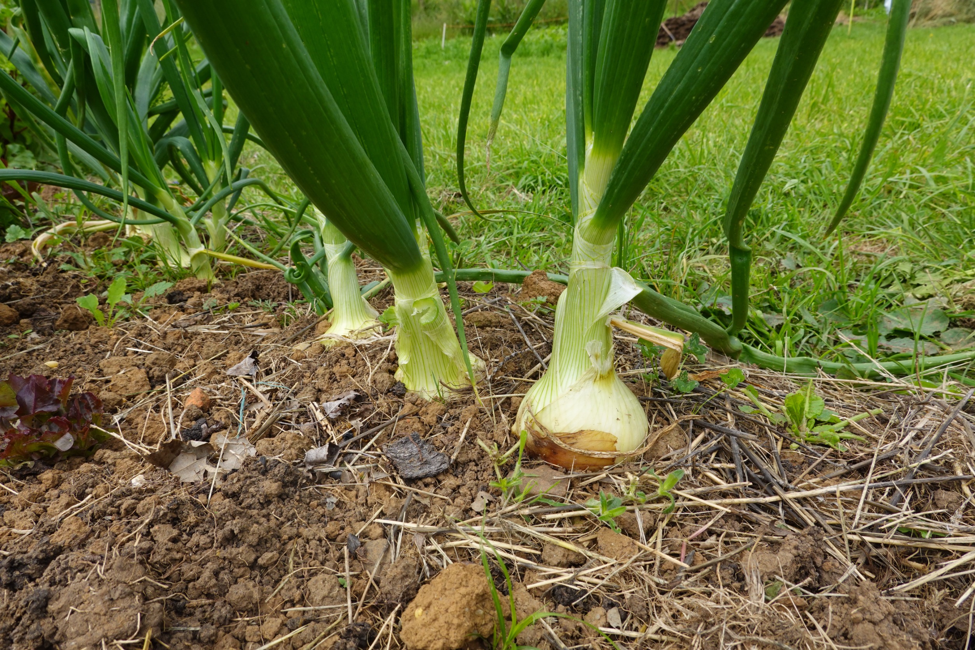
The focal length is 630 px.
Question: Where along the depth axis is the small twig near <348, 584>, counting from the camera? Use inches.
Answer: 11.7

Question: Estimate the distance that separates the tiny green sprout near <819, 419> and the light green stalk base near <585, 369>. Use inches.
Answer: 5.9

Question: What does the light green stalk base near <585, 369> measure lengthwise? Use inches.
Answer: 5.7

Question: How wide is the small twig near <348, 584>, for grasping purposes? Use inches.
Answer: 0.1

